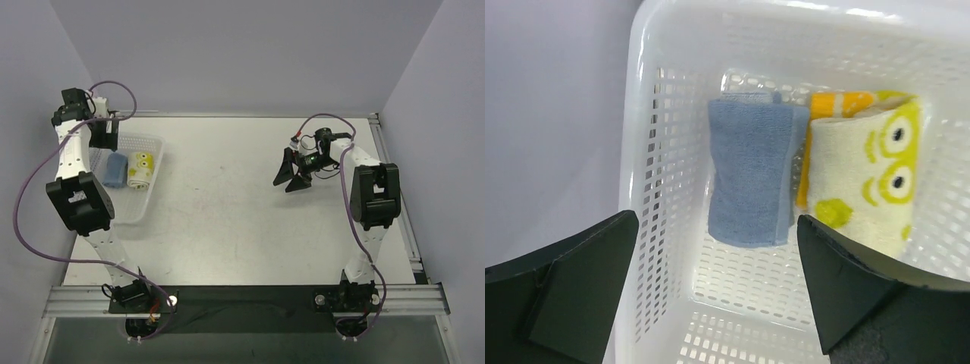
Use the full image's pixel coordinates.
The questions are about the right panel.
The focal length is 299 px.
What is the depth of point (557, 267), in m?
0.082
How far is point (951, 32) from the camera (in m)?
0.149
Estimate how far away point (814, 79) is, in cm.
24.9
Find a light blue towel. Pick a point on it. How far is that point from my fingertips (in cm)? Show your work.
Where the fingertips would meet: at (715, 219), depth ≈ 14.9 cm
Light blue towel: at (750, 171), depth ≈ 23.9 cm
Forward = object depth - fingertip depth = 23.9 - 14.9 = 9.0 cm
Right of the fingertips ≈ 2.5 cm
Down from the fingertips ≈ -2.9 cm
Total distance = sqrt(forward^2 + right^2 + down^2) = sqrt(9.0^2 + 2.5^2 + (-2.9)^2) = 9.8 cm
